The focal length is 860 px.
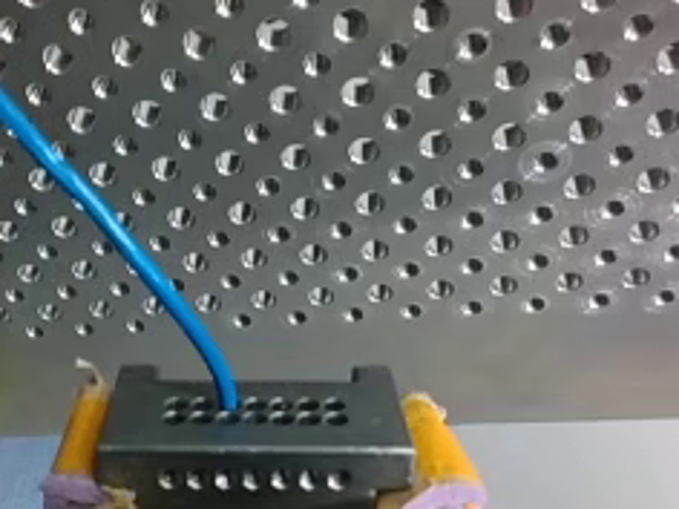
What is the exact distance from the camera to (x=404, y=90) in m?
0.24

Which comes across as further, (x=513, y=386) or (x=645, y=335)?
(x=513, y=386)

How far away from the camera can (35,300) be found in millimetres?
304

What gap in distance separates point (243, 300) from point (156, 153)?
0.07 m

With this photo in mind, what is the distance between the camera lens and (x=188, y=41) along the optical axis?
9.14 inches

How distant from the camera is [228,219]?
0.28 m

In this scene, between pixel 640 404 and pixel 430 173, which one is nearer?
pixel 430 173

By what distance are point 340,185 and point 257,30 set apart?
57mm

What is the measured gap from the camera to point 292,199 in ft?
0.88

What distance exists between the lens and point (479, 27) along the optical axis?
229 mm

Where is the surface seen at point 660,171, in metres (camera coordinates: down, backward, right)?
(-0.024, -0.262, 0.091)

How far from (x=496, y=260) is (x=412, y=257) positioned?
0.03 metres

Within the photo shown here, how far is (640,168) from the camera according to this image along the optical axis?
0.850ft

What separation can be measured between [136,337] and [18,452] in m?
0.17

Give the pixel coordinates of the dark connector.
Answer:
(251, 421)

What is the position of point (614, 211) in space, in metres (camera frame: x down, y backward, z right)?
(-0.013, -0.272, 0.082)

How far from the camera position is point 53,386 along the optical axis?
33.9cm

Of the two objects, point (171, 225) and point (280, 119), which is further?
point (171, 225)
